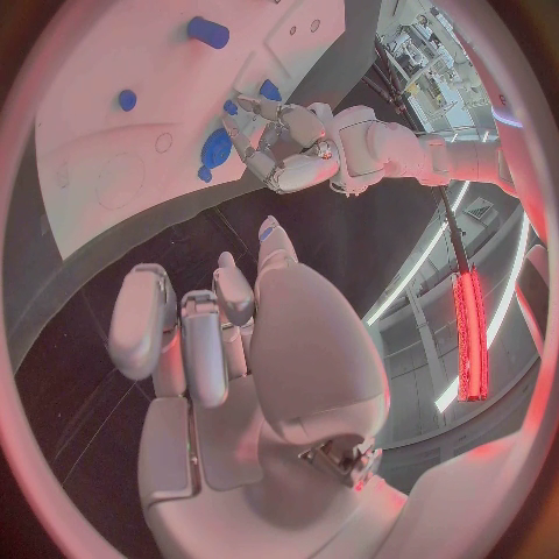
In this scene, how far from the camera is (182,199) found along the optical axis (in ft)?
0.83

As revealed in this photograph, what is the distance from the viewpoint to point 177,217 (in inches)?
10.98

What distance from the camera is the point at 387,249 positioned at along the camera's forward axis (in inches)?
34.50

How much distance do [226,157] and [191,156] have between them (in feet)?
0.21

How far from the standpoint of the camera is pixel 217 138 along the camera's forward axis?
196mm

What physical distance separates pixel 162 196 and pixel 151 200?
2.0cm

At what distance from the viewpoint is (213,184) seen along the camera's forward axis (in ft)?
1.01

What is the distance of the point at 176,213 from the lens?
0.27 meters

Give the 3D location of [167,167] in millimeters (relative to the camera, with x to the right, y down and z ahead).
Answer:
(-148, -125, 168)

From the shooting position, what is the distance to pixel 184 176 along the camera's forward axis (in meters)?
0.21

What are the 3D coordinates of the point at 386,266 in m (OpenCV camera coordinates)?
(0.779, -0.070, 0.922)

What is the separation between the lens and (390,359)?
7.456ft

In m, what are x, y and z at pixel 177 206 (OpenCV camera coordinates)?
(-0.182, -0.110, 0.255)

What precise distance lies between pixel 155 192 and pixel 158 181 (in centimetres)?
1.7

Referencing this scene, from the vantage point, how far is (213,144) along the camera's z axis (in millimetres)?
199
